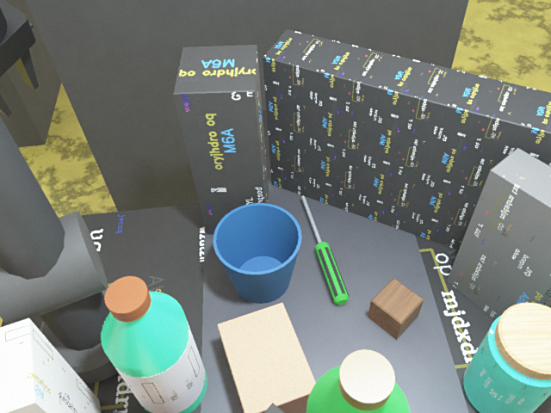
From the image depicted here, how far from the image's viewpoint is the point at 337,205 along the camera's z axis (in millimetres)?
627

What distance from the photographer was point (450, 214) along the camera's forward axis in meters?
0.550

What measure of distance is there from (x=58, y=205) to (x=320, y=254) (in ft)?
4.015

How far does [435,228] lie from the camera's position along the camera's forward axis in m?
0.576

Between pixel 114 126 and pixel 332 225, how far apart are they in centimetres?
49.1

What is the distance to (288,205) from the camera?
2.092 feet

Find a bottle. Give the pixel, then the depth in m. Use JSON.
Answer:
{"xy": [152, 348], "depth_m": 0.385}

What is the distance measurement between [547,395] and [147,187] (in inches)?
31.85

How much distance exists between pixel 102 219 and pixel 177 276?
0.436 ft

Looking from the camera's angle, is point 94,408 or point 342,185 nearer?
point 94,408

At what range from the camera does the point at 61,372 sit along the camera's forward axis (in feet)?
1.326

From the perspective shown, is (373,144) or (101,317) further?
(373,144)

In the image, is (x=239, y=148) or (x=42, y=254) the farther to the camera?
(x=239, y=148)

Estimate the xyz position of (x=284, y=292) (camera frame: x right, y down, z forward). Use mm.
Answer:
(10, 93, 559)

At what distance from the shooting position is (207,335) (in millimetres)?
531

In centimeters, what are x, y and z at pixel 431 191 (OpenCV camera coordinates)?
(16.1, -1.6, 53.8)

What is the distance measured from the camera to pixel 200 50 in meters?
0.495

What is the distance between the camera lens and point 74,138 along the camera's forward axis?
176.2 cm

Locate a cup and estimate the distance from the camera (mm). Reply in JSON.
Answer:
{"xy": [258, 249], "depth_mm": 580}
